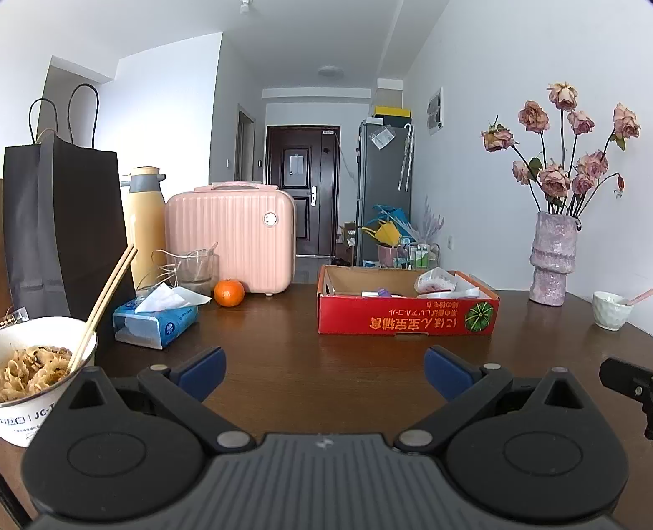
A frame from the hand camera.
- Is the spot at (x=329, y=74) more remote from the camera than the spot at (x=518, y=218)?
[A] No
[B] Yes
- [B] Yes
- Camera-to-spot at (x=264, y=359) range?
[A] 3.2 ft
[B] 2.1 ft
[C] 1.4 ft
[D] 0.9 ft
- [C] 1.4 ft
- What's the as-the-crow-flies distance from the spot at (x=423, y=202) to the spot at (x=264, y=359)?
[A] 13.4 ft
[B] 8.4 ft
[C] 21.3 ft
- [B] 8.4 ft
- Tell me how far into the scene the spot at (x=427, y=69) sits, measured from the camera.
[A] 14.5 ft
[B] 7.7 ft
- [B] 7.7 ft
